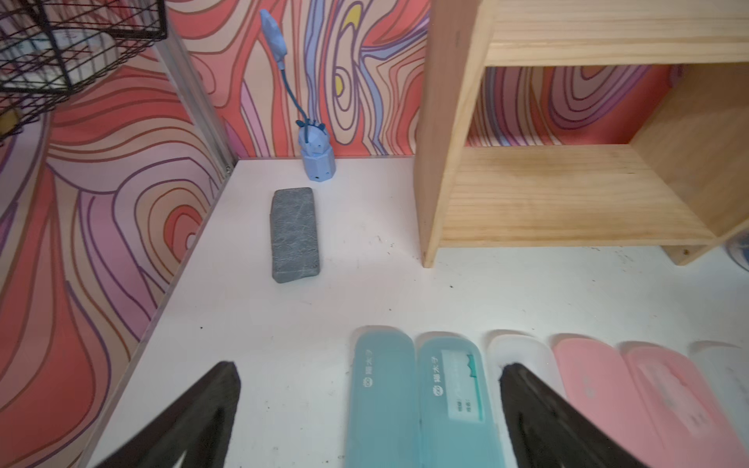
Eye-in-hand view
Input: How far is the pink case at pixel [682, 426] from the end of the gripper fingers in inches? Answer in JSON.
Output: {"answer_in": 15.5}
